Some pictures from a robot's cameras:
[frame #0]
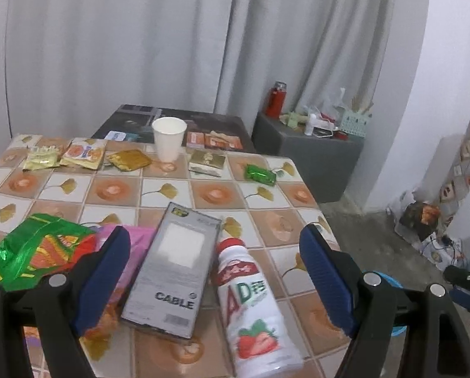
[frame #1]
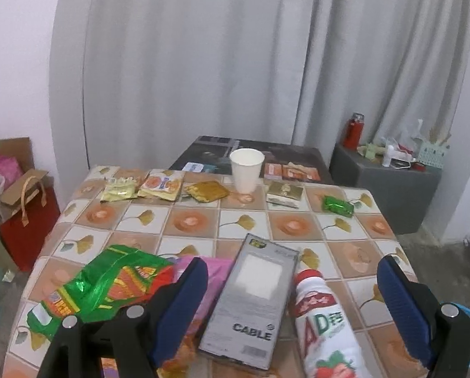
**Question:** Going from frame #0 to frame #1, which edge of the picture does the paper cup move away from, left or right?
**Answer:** left

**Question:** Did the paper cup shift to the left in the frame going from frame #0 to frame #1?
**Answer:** no

